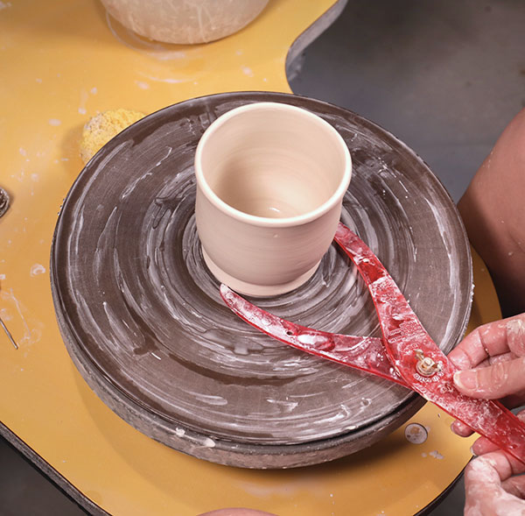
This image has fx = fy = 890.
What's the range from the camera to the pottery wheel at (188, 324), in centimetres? 60.0 cm
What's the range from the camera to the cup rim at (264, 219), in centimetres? 55.0 cm
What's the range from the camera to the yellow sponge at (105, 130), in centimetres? 75.1 cm
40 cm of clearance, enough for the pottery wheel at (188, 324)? yep
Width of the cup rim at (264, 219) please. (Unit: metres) 0.097 m
